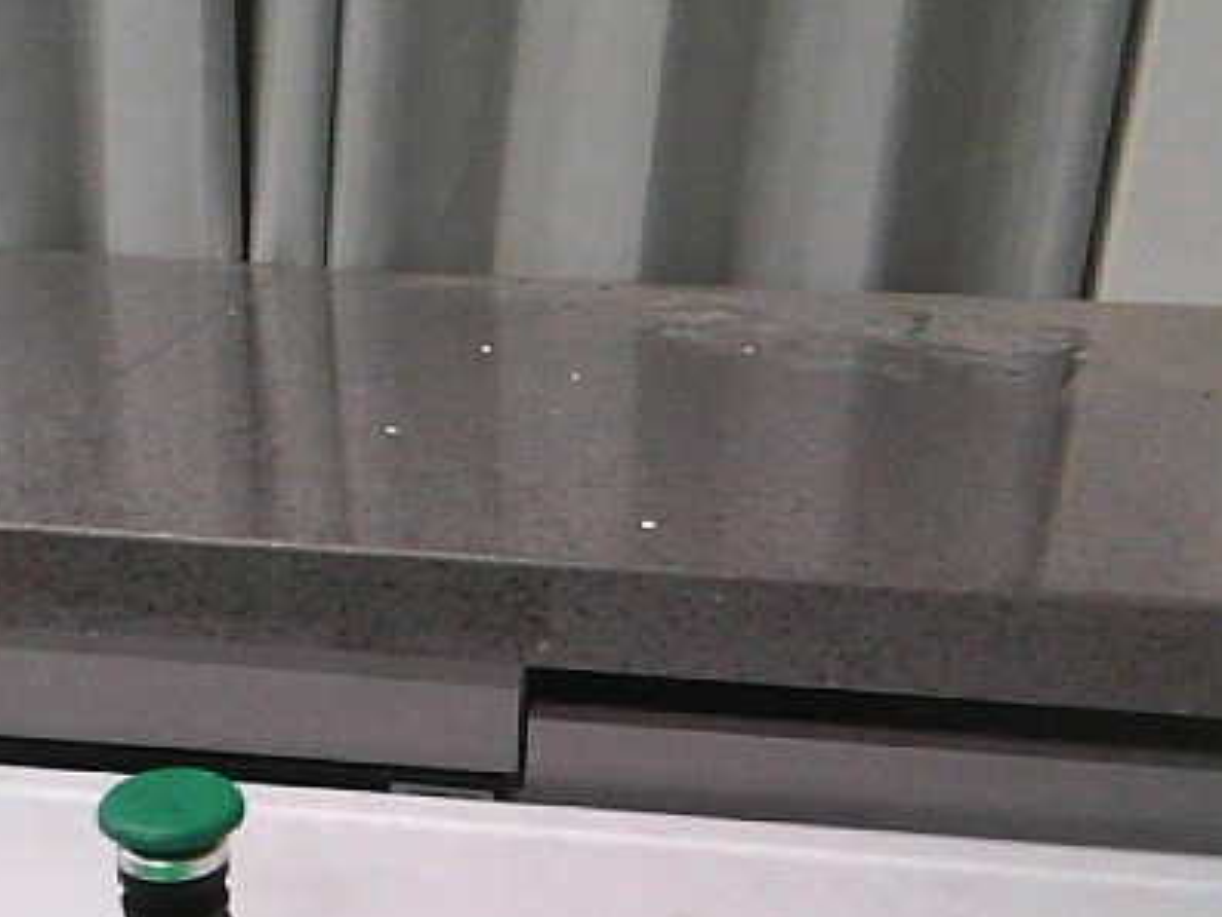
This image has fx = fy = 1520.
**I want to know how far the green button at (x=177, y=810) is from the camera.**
39.4 cm

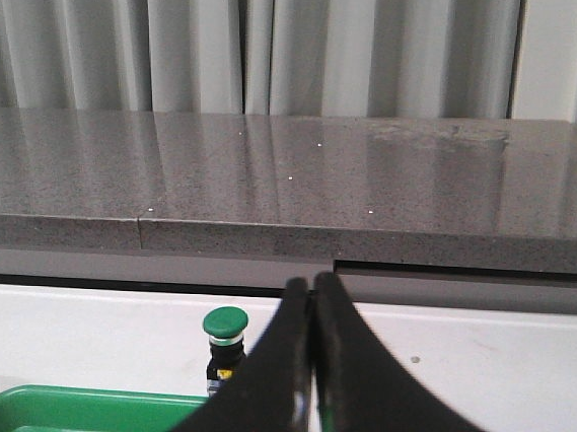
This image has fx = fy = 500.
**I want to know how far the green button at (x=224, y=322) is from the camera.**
41.9 cm

